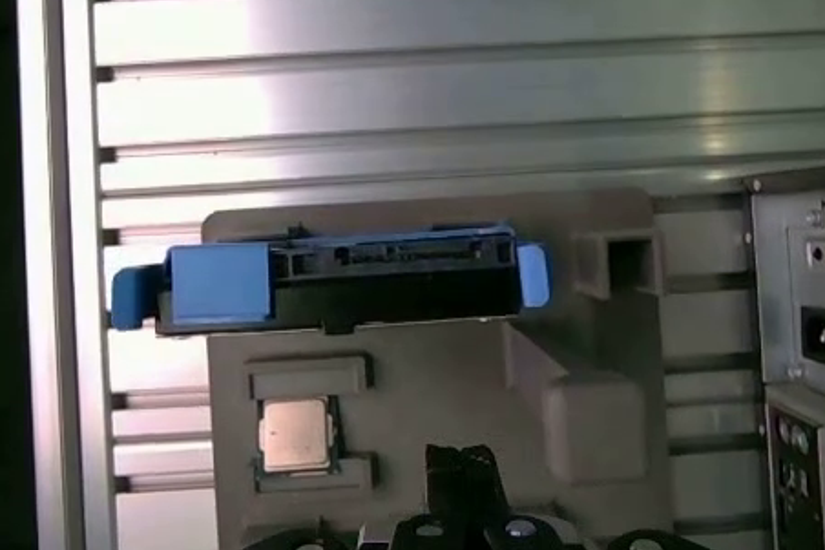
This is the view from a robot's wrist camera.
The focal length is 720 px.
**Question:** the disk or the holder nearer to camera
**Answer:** The disk

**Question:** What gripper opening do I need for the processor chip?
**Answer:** 3.4 cm

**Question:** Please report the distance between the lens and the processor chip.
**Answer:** 33.2 cm

